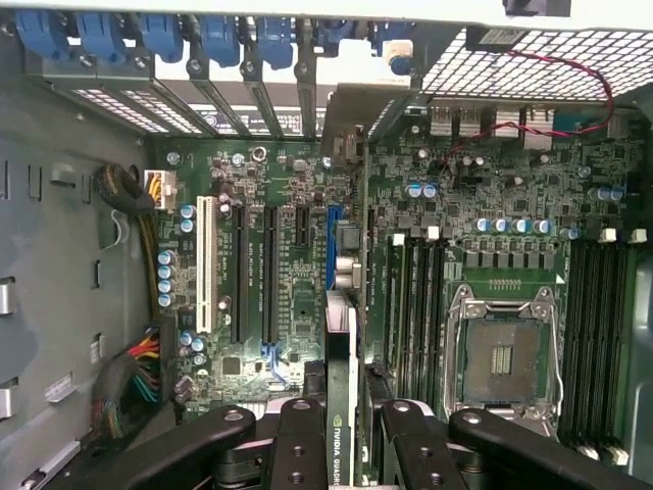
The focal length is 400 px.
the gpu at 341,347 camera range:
13.3 centimeters.
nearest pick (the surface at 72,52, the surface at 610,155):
The surface at 72,52.
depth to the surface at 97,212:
20.5 centimeters.
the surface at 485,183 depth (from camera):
26.4 centimeters.
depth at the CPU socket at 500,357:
27.1 centimeters.
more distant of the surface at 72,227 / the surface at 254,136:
The surface at 254,136.
